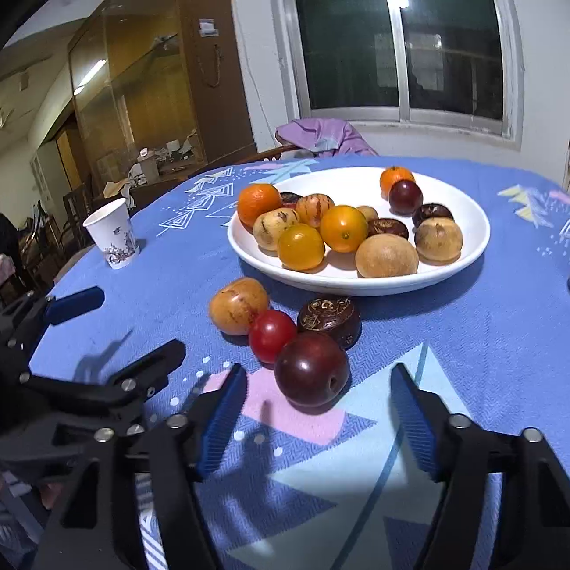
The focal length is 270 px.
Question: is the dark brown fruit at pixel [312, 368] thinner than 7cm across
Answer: Yes.

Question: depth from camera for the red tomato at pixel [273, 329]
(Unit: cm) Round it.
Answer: 16cm.

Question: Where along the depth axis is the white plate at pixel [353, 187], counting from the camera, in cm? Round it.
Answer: 34cm.

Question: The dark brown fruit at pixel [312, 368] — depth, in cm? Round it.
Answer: 13cm.

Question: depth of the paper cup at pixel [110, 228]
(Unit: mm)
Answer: 266mm.

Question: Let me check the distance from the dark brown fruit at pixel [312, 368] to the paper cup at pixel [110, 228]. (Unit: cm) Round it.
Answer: 33cm.

